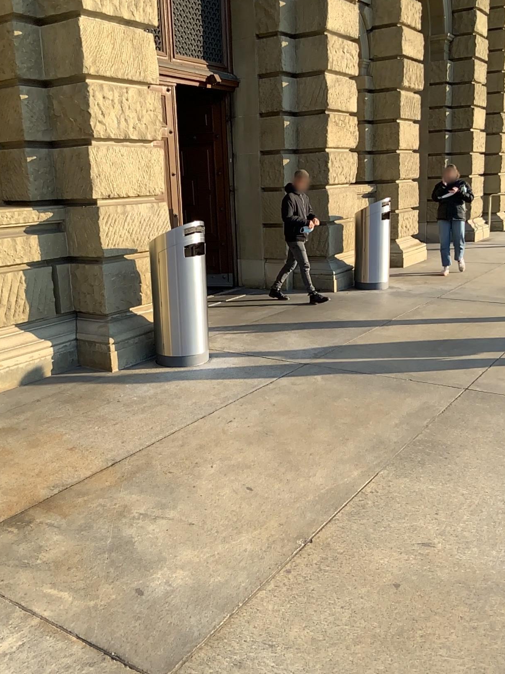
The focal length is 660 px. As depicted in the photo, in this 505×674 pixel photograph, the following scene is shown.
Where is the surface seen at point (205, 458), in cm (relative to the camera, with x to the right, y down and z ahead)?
(-28, 73, 398)

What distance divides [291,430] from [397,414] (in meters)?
0.75

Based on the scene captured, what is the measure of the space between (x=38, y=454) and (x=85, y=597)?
1.57 m

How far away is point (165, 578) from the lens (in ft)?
9.25

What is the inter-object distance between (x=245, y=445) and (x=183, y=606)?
156 centimetres

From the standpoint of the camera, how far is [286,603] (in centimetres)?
264

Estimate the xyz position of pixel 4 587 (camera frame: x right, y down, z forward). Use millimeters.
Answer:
(-1030, 1042, 2755)

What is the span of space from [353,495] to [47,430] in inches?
87.9

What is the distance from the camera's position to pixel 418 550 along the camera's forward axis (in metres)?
2.96

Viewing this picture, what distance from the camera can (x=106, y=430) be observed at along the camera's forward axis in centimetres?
449

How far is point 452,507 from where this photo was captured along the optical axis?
330cm

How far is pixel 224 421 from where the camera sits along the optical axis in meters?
4.57

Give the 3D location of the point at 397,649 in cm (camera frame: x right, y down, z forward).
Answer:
(52, 111, 239)

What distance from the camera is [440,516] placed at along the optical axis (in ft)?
10.6

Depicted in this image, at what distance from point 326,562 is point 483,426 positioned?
5.91ft

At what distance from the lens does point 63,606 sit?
2643 millimetres

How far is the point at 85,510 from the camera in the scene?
3389 millimetres
